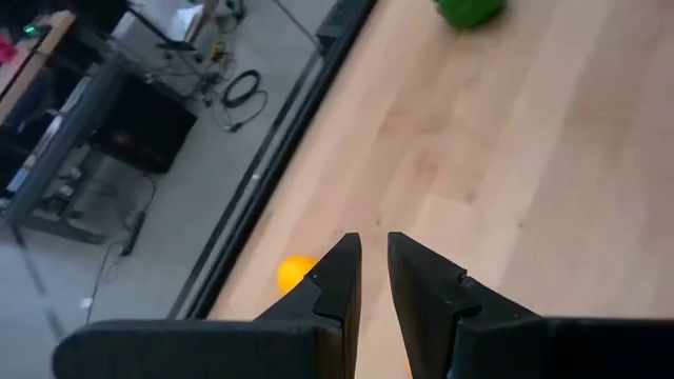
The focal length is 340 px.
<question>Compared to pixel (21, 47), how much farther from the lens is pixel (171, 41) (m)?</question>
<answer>About 0.6 meters.</answer>
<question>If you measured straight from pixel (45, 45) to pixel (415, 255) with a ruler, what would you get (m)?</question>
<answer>About 2.5 meters.</answer>
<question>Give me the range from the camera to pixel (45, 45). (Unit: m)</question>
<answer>About 1.9 meters.</answer>
